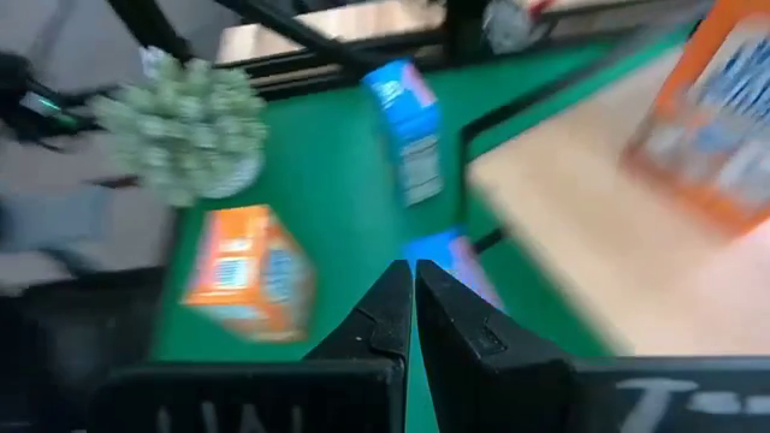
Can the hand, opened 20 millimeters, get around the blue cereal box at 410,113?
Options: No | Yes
No

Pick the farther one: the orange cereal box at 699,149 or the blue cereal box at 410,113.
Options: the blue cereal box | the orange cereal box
the blue cereal box

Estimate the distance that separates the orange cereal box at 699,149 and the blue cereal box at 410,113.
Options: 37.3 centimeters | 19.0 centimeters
19.0 centimeters

